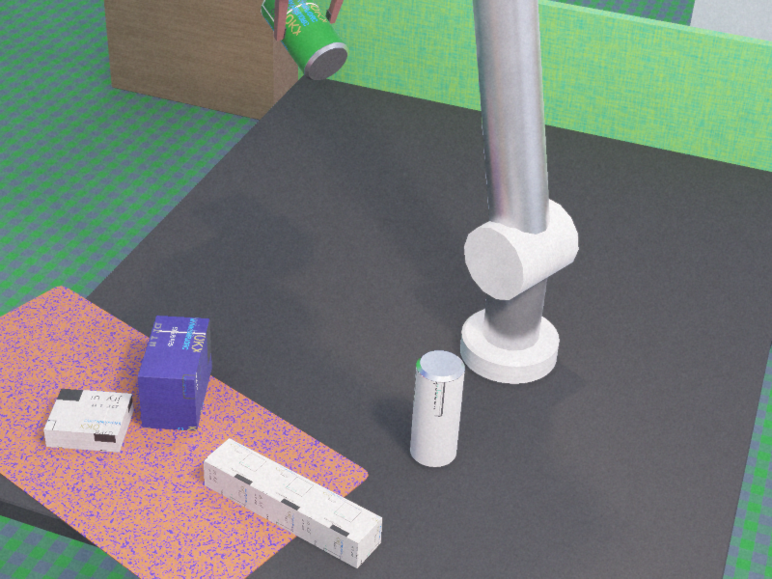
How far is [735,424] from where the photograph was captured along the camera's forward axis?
1540mm

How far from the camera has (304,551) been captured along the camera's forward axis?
1346 millimetres

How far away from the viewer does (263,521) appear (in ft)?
4.51

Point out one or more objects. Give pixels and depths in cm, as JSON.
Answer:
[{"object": "box", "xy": [89, 420], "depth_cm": 145.3}]

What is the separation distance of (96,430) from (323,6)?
0.98 meters

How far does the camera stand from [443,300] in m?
1.72

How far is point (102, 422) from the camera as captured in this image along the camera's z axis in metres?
1.45

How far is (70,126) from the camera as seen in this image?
3.92m

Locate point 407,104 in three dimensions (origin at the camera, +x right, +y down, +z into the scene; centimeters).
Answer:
(3.7, -31.3, 217.0)

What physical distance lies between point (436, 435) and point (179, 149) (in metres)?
2.57

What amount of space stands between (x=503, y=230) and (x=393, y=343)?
245 millimetres

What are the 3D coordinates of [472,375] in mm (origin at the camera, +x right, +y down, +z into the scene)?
(107, 107, 1593)

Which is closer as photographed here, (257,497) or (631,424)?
(257,497)

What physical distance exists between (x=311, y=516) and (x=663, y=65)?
1.03 m

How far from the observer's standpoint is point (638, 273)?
5.872 ft

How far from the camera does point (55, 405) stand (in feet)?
4.83

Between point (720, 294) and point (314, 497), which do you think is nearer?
point (314, 497)

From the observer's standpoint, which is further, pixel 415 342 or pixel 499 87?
pixel 415 342
